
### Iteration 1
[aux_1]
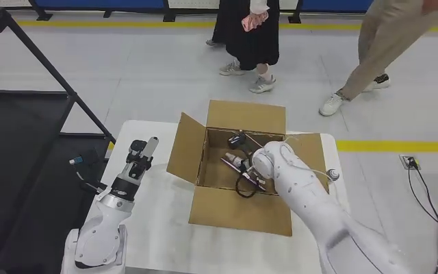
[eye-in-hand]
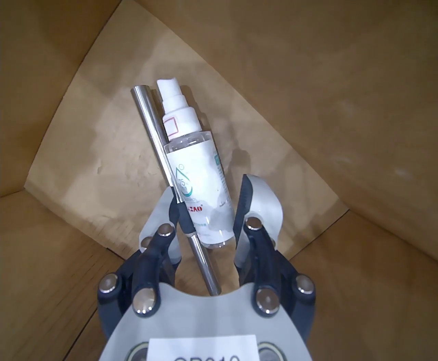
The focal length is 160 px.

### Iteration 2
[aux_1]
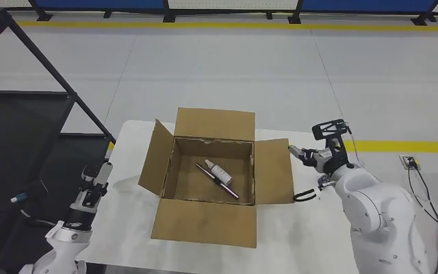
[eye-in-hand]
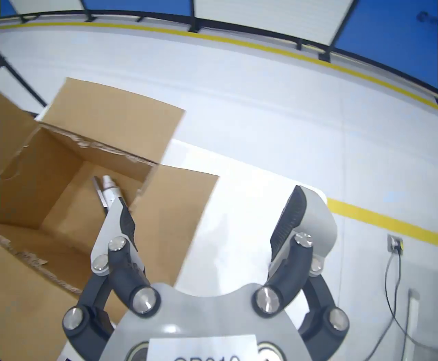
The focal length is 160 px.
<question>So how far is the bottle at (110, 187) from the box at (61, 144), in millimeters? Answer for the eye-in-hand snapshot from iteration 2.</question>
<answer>about 158 mm</answer>
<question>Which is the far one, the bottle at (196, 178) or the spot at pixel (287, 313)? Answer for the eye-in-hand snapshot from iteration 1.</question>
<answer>the bottle at (196, 178)</answer>
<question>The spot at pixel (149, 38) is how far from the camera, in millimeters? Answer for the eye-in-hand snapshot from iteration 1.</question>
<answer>about 137 mm</answer>
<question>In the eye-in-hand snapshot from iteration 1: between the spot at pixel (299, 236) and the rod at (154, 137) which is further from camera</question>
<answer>the spot at pixel (299, 236)</answer>
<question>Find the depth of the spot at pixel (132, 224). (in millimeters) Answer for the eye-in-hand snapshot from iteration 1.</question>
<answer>about 191 mm</answer>
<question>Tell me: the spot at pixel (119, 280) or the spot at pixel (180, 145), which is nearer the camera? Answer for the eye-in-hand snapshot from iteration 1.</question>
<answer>the spot at pixel (119, 280)</answer>
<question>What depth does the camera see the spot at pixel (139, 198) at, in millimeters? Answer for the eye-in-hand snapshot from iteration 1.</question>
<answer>about 182 mm</answer>
